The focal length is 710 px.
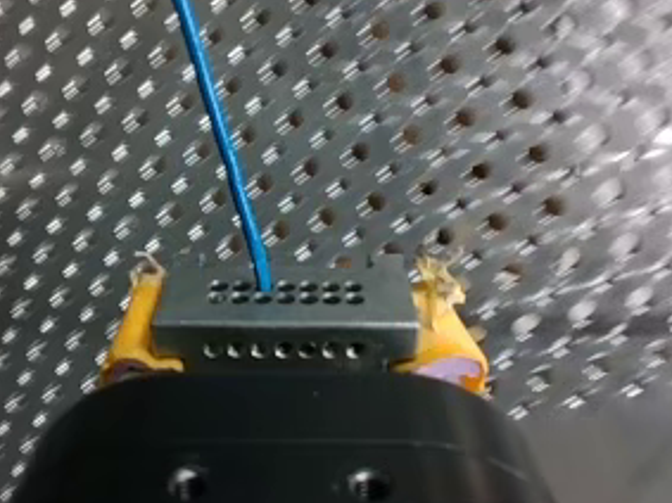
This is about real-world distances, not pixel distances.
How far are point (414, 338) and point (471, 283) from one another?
0.162 metres

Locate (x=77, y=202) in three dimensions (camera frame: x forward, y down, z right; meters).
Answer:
(0.290, -0.020, -0.108)

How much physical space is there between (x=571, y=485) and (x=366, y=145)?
0.487 feet

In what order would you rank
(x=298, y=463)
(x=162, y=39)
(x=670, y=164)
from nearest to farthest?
(x=298, y=463) < (x=670, y=164) < (x=162, y=39)

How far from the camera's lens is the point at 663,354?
0.860 feet

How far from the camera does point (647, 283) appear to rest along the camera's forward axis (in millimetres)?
260

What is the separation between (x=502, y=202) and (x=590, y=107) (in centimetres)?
4.3

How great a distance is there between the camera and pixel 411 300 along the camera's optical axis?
0.385 feet

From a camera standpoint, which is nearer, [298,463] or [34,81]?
[298,463]

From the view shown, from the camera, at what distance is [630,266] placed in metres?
0.260

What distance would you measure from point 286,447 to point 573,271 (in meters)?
0.207

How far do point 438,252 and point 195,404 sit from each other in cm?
19.6

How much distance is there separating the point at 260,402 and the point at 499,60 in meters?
0.204

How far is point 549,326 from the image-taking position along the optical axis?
267 millimetres

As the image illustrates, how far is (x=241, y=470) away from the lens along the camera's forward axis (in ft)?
0.242

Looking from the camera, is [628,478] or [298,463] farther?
[628,478]

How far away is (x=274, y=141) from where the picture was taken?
0.273m

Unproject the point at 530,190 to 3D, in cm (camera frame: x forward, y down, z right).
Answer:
(26.1, -2.2, 6.9)

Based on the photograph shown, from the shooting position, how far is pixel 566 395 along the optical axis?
10.62 inches

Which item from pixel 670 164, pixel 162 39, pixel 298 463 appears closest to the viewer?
pixel 298 463

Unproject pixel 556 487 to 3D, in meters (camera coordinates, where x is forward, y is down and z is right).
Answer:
(0.275, 0.089, 0.083)

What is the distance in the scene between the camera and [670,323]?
0.260 m
